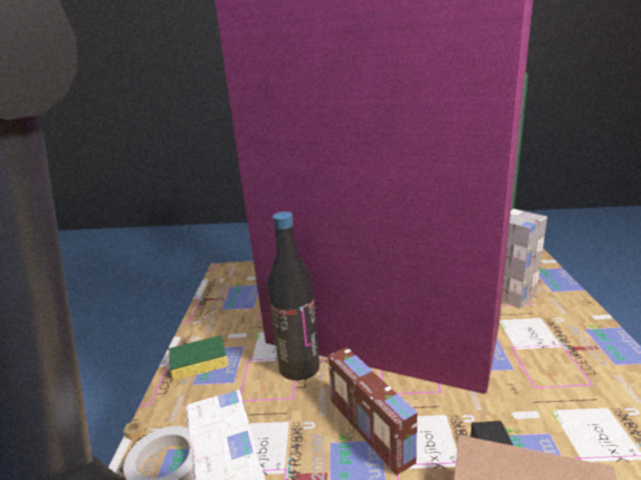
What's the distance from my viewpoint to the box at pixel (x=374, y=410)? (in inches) about 25.2 in
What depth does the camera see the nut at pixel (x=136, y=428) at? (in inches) about 29.4 in
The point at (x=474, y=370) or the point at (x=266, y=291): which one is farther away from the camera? the point at (x=266, y=291)
